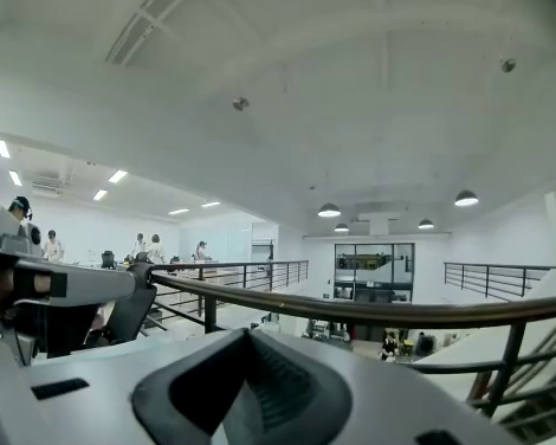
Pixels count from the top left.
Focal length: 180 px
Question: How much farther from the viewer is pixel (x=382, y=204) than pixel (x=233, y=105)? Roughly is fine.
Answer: 14 feet

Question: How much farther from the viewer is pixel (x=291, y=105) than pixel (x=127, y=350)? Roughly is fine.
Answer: 7 feet

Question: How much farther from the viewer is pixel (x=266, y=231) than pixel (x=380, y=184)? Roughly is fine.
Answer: 4 feet

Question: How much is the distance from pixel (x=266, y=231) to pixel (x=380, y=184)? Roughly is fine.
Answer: 12 feet

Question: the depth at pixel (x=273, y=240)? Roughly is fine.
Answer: 19 feet

